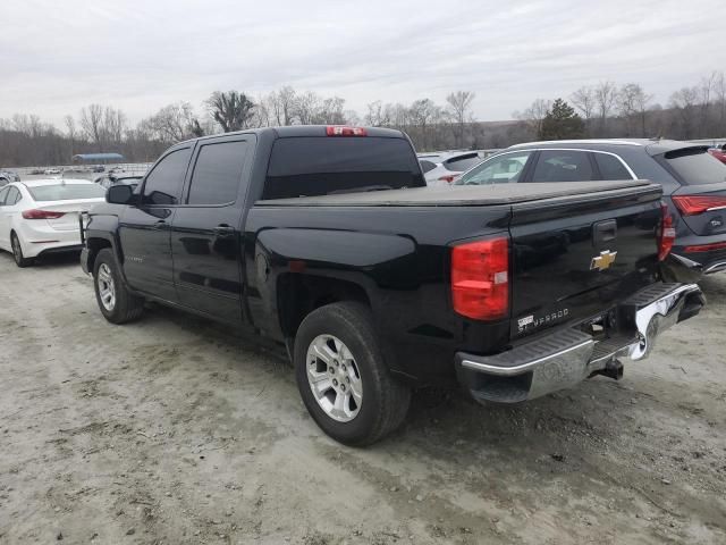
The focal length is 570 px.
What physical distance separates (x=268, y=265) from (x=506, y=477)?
1902 mm

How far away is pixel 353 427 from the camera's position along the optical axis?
331 cm

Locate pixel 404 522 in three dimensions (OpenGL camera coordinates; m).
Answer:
(0.20, -1.19, -2.72)

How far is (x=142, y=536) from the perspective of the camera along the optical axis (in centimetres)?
270

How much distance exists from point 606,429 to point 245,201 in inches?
109

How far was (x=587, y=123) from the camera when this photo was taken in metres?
72.2

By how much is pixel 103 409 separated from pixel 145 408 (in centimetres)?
30

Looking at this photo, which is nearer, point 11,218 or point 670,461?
point 670,461

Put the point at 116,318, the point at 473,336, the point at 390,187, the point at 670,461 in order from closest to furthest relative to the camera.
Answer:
the point at 473,336 < the point at 670,461 < the point at 390,187 < the point at 116,318

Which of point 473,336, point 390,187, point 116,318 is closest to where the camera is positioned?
point 473,336

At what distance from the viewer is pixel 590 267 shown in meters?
3.04

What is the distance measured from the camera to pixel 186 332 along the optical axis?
593 centimetres

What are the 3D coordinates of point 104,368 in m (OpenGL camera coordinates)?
(-2.24, -0.83, -4.95)

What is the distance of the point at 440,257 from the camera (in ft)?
8.78

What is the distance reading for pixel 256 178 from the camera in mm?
3963

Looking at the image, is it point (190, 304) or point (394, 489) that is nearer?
point (394, 489)

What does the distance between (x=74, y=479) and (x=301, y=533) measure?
1420mm

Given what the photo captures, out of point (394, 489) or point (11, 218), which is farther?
point (11, 218)

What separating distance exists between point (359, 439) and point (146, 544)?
123 centimetres

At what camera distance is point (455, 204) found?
2680 millimetres

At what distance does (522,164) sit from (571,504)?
4842mm

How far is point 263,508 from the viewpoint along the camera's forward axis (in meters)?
2.87

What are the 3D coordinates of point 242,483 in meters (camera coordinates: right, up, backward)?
(-0.66, -1.14, -3.09)
